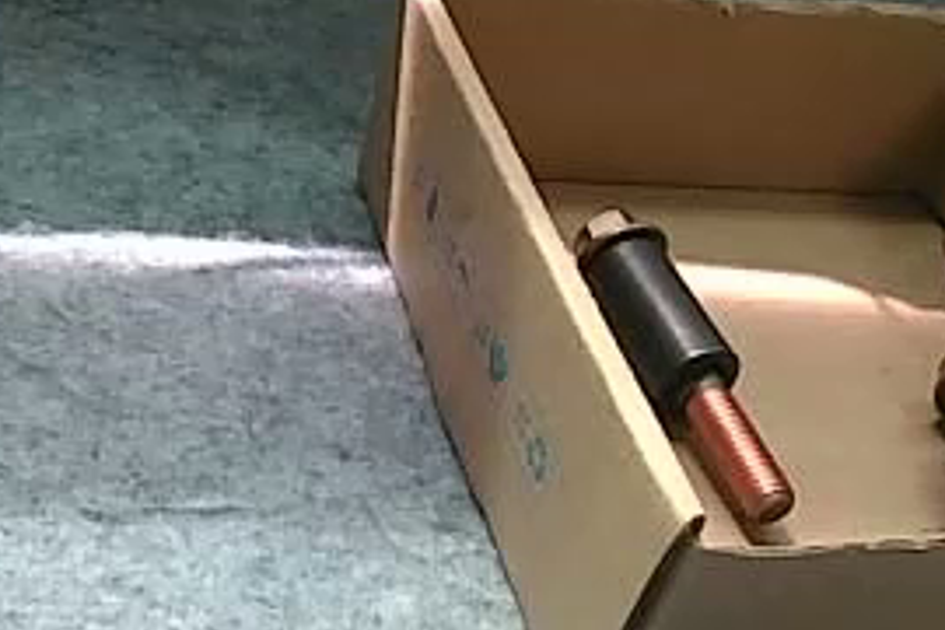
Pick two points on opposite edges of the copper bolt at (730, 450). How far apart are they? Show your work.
Actual size ≈ 3.0 cm
Opposite edges: (693, 391), (776, 521)
Size in the image = √((776 - 693)² + (521 - 391)²) = 154 px
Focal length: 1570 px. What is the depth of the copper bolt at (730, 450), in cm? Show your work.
Distance from the camera = focal length × actual size / size in the image = 1570 × 3.0 / 154 = 30.6 cm
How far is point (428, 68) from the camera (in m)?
0.305
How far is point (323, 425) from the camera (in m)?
0.293
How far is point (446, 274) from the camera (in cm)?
29.8
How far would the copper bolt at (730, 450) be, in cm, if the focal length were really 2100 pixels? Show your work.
Distance from the camera = focal length × actual size / size in the image = 2100 × 3.0 / 154 = 40.9 cm
